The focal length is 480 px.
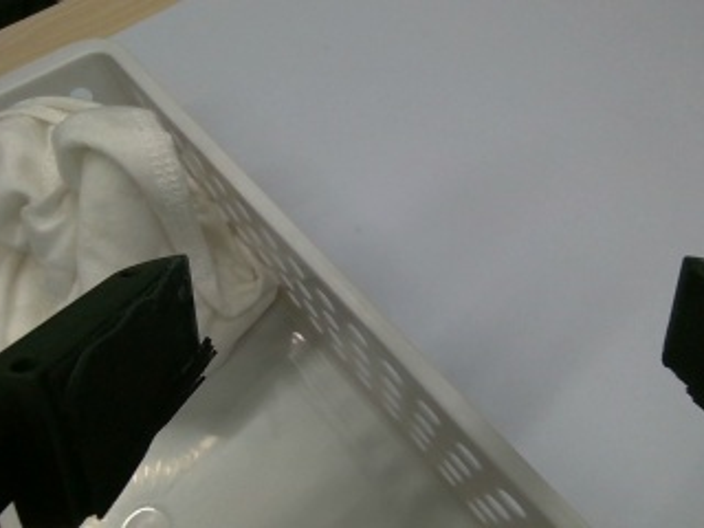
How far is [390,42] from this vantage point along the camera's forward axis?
0.300 meters

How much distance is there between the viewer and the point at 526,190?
0.778 feet

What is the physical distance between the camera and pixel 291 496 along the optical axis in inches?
7.14

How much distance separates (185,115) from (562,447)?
0.186m

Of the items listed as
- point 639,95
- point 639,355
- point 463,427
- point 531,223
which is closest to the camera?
point 463,427

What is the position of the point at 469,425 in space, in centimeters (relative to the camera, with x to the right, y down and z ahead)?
(2.9, 3.9, 11.3)

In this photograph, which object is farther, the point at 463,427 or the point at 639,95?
the point at 639,95

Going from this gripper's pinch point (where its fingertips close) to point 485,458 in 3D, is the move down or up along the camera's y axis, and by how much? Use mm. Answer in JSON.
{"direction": "down", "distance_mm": 41}

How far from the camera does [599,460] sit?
0.175 meters

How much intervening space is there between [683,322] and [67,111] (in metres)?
0.187

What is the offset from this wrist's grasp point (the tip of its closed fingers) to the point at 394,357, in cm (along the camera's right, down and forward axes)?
(-0.9, 1.8, 1.3)

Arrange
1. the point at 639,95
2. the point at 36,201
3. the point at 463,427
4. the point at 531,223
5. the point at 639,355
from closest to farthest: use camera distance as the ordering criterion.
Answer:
the point at 463,427 < the point at 36,201 < the point at 639,355 < the point at 531,223 < the point at 639,95

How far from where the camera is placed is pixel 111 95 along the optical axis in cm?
20.6

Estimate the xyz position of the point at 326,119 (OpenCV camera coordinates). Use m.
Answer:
(-0.014, -0.082, 0.273)

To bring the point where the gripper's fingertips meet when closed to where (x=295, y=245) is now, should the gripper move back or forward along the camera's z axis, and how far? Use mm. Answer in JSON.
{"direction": "forward", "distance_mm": 29}

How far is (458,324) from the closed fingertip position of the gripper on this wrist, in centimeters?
10.2

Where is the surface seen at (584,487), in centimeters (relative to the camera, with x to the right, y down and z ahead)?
(8.7, 8.4, 17.1)

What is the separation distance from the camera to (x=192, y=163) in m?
0.187

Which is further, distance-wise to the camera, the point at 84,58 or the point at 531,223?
the point at 531,223

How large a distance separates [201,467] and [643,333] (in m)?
0.191

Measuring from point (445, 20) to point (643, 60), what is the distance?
12.5cm

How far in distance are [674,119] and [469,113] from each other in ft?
0.375

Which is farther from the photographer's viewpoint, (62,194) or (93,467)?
(62,194)

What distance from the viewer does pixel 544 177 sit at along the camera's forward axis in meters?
0.240

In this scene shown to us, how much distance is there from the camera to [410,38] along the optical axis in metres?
0.301

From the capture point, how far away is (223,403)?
0.200 metres

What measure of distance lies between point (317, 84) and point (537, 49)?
0.451 ft
